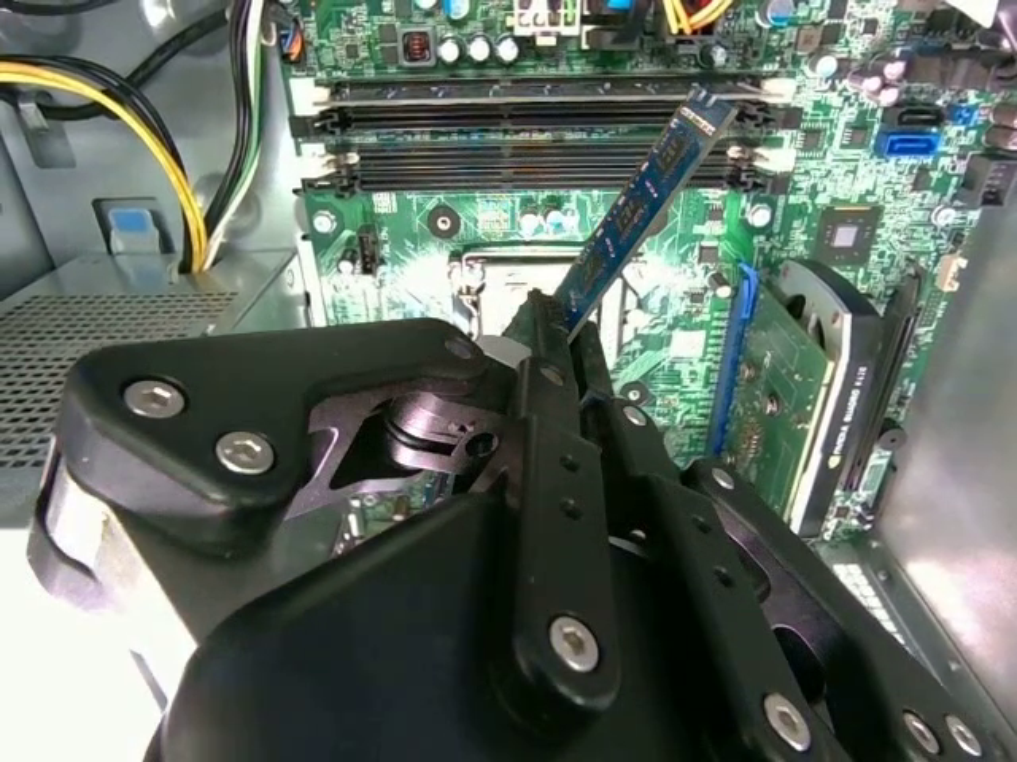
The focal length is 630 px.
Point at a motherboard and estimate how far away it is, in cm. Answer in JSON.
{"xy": [471, 134], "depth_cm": 21.0}
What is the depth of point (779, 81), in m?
0.184
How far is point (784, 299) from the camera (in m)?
0.213
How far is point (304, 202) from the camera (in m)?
0.226
